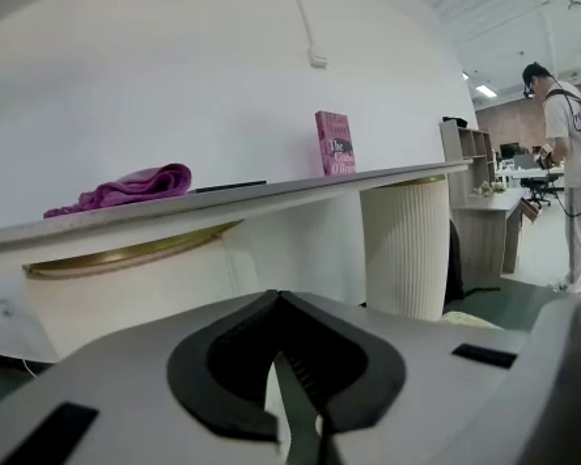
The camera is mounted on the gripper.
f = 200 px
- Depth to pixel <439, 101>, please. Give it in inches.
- Around 44.2 inches.
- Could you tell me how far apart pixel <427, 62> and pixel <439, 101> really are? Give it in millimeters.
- Around 351 millimeters.
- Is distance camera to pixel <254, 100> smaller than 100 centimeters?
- Yes.
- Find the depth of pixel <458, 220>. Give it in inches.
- Around 49.1 inches.
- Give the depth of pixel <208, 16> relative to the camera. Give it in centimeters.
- Around 50.4 centimeters.
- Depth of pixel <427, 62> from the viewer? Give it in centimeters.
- Around 104.7 centimeters.
